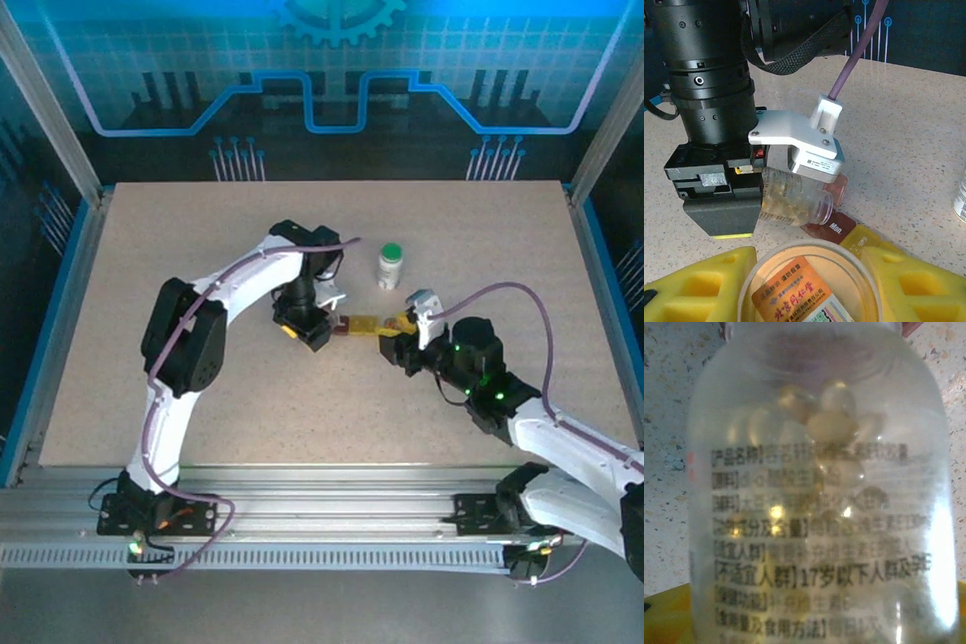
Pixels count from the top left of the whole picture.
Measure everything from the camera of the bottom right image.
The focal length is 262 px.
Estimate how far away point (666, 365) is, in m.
0.092
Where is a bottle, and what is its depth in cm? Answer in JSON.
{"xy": [821, 523], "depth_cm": 5.0}
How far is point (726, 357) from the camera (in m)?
0.060
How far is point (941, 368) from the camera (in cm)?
10.5
